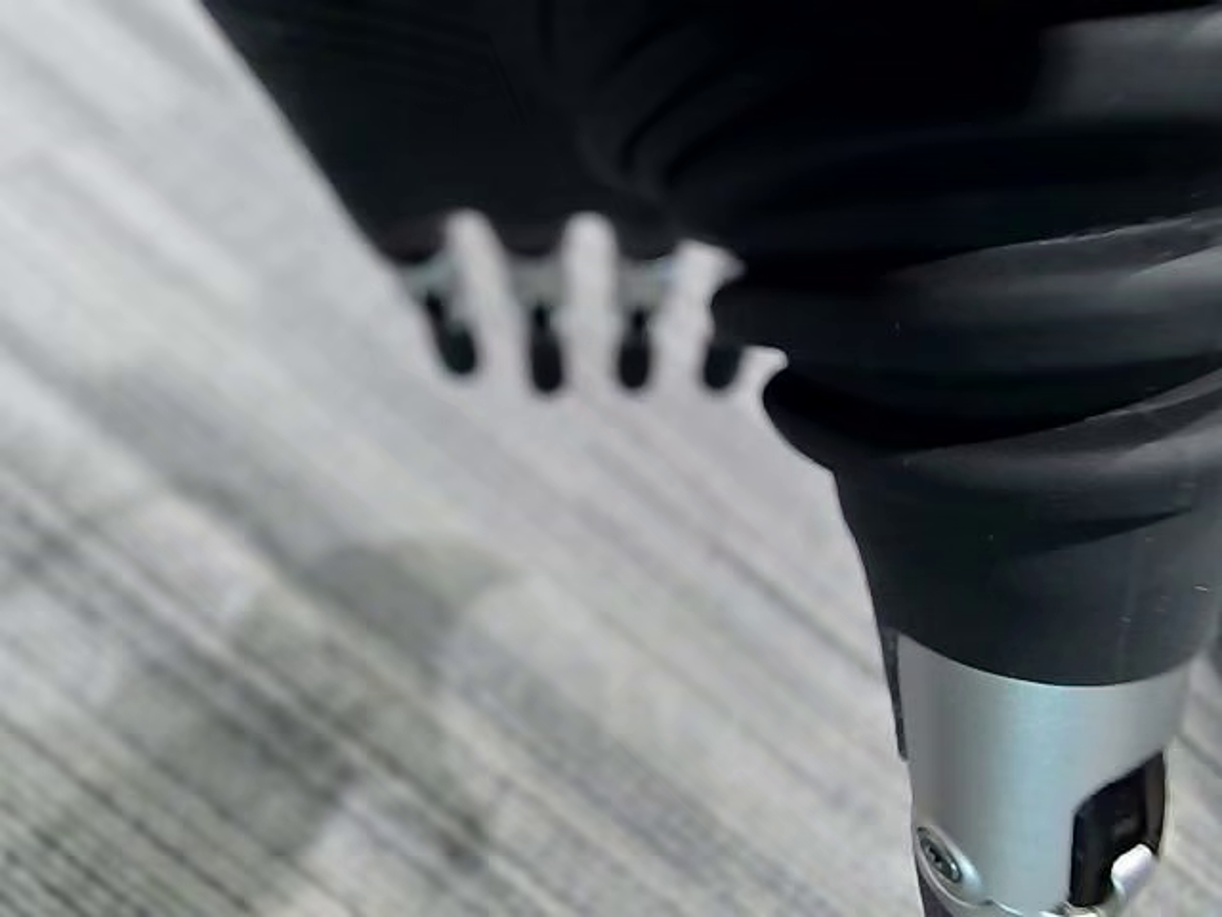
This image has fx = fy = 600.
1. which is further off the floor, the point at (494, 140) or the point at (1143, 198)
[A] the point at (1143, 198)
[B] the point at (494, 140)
[A]
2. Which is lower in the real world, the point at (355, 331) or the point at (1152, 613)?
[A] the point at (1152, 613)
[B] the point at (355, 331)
[B]
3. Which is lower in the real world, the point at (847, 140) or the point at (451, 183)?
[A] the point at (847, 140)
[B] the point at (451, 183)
[B]
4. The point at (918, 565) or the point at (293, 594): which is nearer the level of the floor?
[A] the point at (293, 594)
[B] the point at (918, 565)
[A]
